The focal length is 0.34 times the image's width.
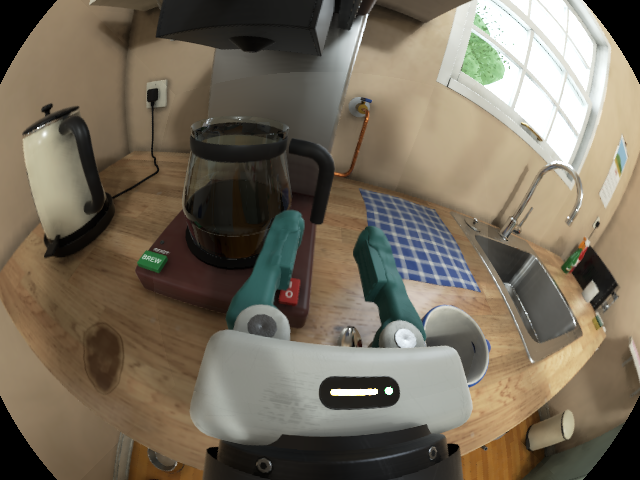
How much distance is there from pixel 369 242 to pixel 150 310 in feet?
0.820

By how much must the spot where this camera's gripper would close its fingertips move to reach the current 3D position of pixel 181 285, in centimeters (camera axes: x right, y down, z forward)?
(-14.9, 5.0, 6.3)

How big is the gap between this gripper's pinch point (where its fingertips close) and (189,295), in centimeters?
17.0

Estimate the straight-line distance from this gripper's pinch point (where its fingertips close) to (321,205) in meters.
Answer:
0.103

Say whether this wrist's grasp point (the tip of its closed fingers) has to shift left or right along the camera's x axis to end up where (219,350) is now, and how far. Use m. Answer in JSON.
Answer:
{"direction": "left", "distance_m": 0.028}

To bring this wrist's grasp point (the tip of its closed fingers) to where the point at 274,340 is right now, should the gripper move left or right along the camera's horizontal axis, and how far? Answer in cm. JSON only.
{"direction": "left", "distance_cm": 1.6}

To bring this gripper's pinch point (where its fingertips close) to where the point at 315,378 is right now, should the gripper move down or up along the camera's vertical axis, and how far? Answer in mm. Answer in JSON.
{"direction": "down", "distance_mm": 32}

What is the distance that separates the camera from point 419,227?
1.507 feet

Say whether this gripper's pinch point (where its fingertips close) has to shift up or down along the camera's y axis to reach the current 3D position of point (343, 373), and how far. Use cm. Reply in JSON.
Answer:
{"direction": "down", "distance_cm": 3.2}

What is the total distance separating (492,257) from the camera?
0.582 m

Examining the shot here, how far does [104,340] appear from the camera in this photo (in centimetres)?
13.3

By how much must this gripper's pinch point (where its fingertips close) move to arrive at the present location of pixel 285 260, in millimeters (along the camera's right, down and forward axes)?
(-20, 11, -35)

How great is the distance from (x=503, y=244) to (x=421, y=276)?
1.672 ft

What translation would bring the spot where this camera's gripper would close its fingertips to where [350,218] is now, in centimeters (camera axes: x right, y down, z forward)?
(5.5, -4.0, 29.7)

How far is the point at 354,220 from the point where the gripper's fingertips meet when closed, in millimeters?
303

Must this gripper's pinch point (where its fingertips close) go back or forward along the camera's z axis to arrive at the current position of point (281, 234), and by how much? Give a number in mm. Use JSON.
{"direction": "back", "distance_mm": 22}

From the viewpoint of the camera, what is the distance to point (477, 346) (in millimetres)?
145

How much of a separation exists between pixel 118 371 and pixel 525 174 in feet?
3.546

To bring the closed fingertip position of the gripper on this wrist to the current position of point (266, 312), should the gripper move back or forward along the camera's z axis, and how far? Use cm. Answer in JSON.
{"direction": "back", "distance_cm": 5.7}

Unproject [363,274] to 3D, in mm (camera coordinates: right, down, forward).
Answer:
(22, 18, 108)
